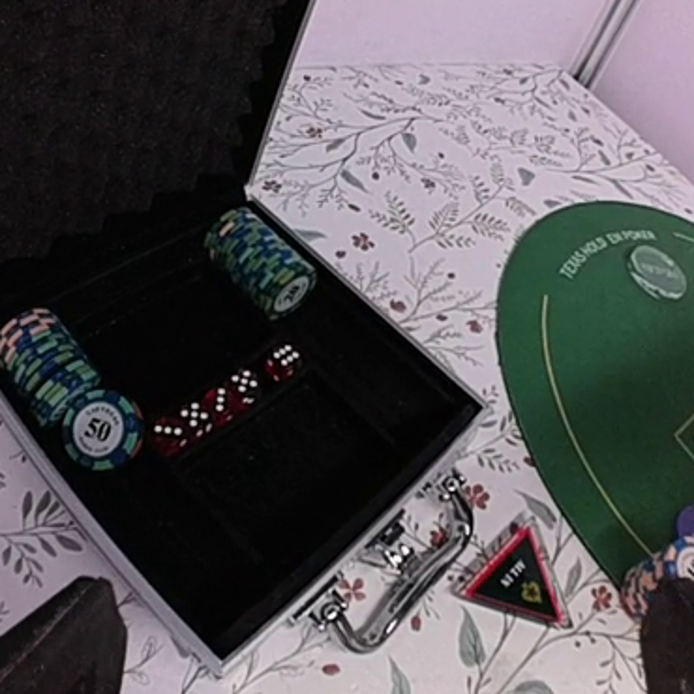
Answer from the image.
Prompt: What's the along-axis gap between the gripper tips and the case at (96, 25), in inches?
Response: approximately 7.5 inches

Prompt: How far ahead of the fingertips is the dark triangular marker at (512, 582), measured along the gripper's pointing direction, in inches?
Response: approximately 6.1 inches

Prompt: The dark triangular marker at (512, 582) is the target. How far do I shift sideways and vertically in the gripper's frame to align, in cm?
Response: 6.9 centimetres right and 18.3 centimetres down

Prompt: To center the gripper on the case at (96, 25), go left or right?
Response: left

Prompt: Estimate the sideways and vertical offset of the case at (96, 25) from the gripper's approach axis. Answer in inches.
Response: 4.6 inches left and 3.5 inches up

